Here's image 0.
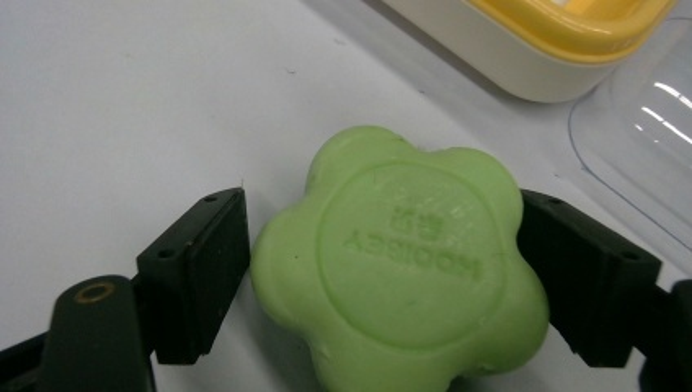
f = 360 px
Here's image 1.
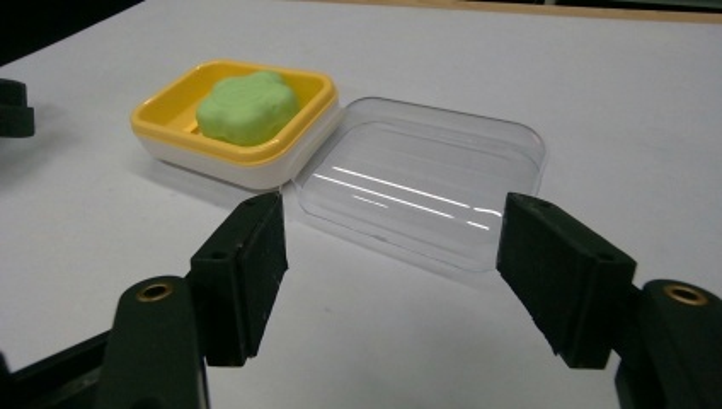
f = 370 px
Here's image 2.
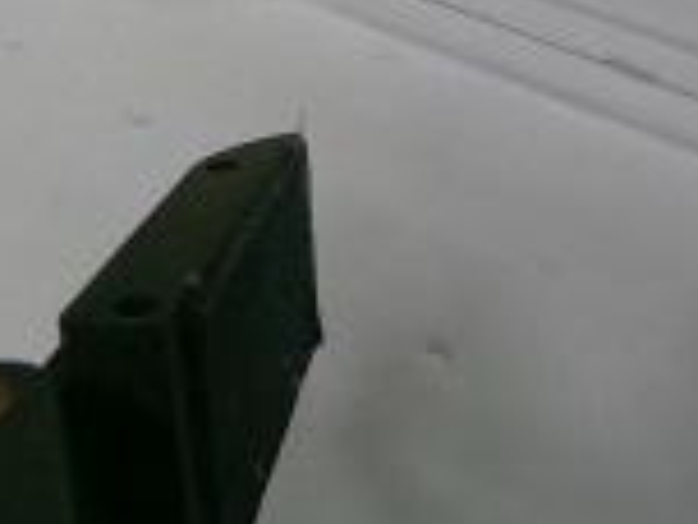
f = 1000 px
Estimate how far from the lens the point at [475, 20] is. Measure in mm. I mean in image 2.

Seen from the camera, the point at [475, 20] lies at a depth of 141 millimetres.

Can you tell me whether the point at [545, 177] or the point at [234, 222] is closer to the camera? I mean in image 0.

Looking at the point at [545, 177] and the point at [234, 222], the camera sits closer to the point at [234, 222].

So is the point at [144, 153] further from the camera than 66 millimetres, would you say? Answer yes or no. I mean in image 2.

yes

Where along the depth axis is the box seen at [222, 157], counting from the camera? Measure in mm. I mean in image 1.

The box seen at [222, 157] appears at a camera distance of 216 millimetres.

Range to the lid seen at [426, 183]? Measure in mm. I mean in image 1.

The lid seen at [426, 183] appears at a camera distance of 223 millimetres.

